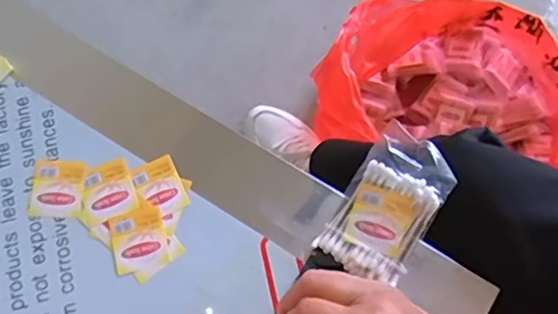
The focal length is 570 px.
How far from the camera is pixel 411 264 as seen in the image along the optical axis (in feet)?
1.339

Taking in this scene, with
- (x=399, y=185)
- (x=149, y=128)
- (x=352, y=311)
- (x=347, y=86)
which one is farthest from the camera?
(x=347, y=86)

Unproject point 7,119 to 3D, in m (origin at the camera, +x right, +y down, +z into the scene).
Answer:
(-0.214, -0.029, 0.448)

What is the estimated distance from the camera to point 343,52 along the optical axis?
0.738m

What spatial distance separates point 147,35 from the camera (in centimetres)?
95.8

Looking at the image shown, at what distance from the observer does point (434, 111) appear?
87.0 centimetres

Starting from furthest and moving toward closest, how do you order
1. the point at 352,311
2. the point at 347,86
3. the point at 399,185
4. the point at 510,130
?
the point at 510,130 → the point at 347,86 → the point at 399,185 → the point at 352,311

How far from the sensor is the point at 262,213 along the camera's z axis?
421 mm

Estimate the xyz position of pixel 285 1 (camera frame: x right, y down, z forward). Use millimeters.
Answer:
(12, -270, 986)

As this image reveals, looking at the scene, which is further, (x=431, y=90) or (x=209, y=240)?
(x=431, y=90)

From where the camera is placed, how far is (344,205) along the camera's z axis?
0.410 m

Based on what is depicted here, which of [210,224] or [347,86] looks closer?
[210,224]

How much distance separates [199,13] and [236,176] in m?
0.616

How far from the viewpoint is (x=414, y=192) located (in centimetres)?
40.1

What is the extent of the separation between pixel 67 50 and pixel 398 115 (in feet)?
1.889

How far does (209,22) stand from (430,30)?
0.389m

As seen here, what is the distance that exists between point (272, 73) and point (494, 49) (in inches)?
14.10

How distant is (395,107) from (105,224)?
572mm

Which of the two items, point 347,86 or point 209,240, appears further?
point 347,86

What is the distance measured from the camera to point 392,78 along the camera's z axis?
0.876 metres

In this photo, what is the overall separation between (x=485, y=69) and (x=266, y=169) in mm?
572

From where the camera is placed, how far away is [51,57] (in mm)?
463

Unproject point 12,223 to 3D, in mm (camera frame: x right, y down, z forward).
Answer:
(-200, 50, 426)
